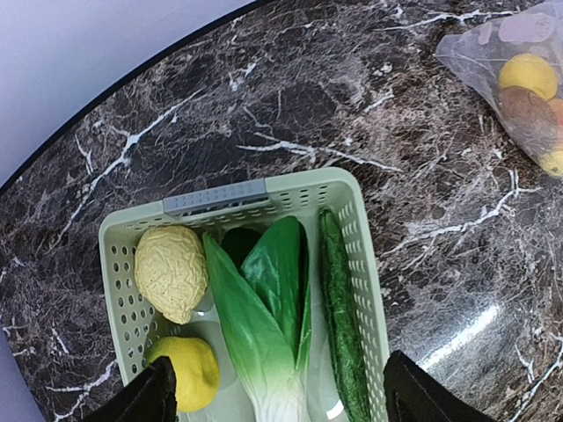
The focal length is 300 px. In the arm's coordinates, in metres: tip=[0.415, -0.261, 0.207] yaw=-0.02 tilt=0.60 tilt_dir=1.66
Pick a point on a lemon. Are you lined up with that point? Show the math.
Lemon: at (192, 356)
Spot straight below the gripper: (293, 315)
Gap right in the picture ≈ -0.085 m
Gap up in the picture ≈ -0.040 m
Picture right, in the arm's axes = (cos(yaw), sin(yaw)) = (cos(-0.02), sin(-0.02)) = (1.000, -0.020)
Picture up, in the arm's axes = (-sin(yaw), cos(yaw)) = (0.020, 1.000)
Move = gap right · picture right + gap up · picture up = -0.085 · (1.000, -0.020) + (-0.040) · (0.020, 1.000) = (-0.086, -0.038) m
New position = tip + move = (0.415, -0.261) + (-0.086, -0.038) = (0.329, -0.299) m
Length of the move = √((-0.086)² + (-0.038)²) = 0.094 m
Lined up (within 0.02 m)? 0.094 ≥ 0.02, so no
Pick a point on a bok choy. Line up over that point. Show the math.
Bok choy: at (260, 294)
Spot straight below the gripper: (293, 315)
Gap right in the picture ≈ -0.023 m
Gap up in the picture ≈ 0.018 m
Picture right, in the arm's axes = (cos(yaw), sin(yaw)) = (cos(-0.02), sin(-0.02)) = (1.000, -0.020)
Picture up, in the arm's axes = (-sin(yaw), cos(yaw)) = (0.020, 1.000)
Move = gap right · picture right + gap up · picture up = -0.023 · (1.000, -0.020) + 0.018 · (0.020, 1.000) = (-0.023, 0.018) m
New position = tip + move = (0.415, -0.261) + (-0.023, 0.018) = (0.392, -0.243) m
Length of the move = √((-0.023)² + 0.018²) = 0.029 m
Lined up before moving (within 0.02 m)? 0.029 ≥ 0.02, so no
